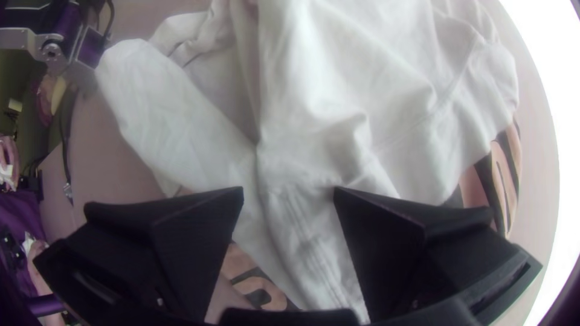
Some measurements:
> Which is the far one, the spot at pixel <183, 116> or the spot at pixel <112, 142>? Reply in plain English.
Of the spot at pixel <183, 116> and the spot at pixel <112, 142>, the camera is farther from the spot at pixel <112, 142>.
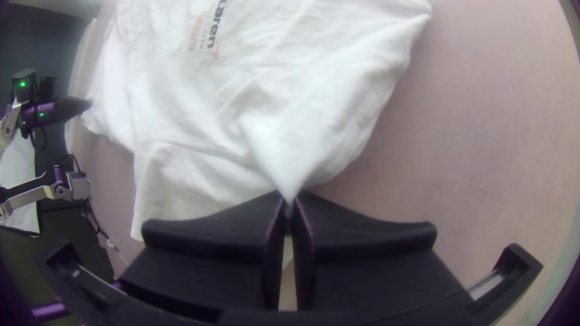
> Which is the far one, the spot at pixel <178, 43> or the spot at pixel <397, 159>? Reply in plain English.
Of the spot at pixel <178, 43> and the spot at pixel <397, 159>, the camera is farther from the spot at pixel <178, 43>.
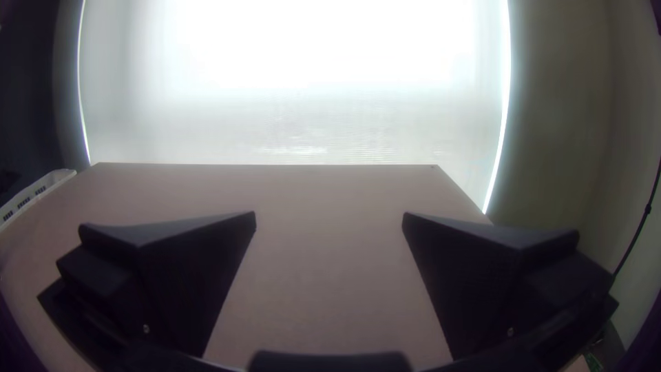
> Which is the far one, the spot at pixel <242, 229> or the spot at pixel <431, 324>? Reply in plain English.
Of the spot at pixel <242, 229> and the spot at pixel <431, 324>, the camera is farther from the spot at pixel <431, 324>.
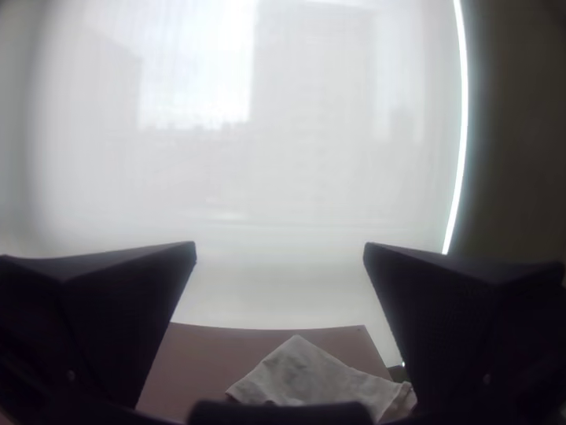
> Which is the far one, the spot at pixel <255, 254> or the spot at pixel <272, 111>? Reply in plain English.
Of the spot at pixel <255, 254> and the spot at pixel <272, 111>, the camera is farther from the spot at pixel <255, 254>.
